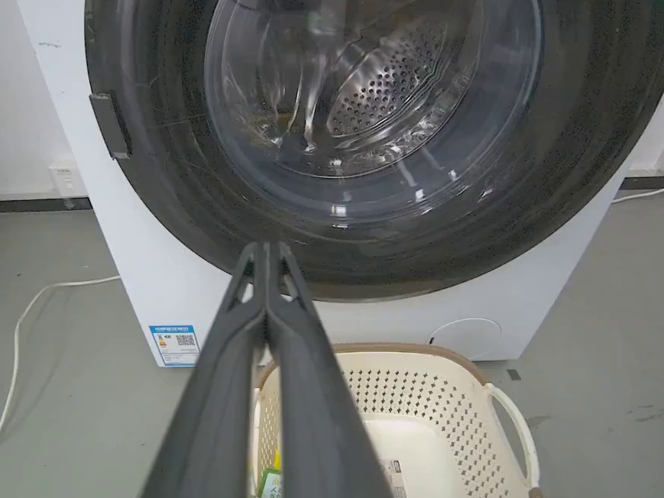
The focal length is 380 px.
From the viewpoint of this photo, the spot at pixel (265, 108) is 382 millimeters away.
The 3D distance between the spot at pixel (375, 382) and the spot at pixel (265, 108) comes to 408 millimeters.
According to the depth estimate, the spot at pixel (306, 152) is 429 millimeters from the camera.
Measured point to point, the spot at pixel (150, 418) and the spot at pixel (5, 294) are 526 millimeters apart.
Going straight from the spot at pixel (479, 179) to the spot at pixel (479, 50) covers 128 millimeters.
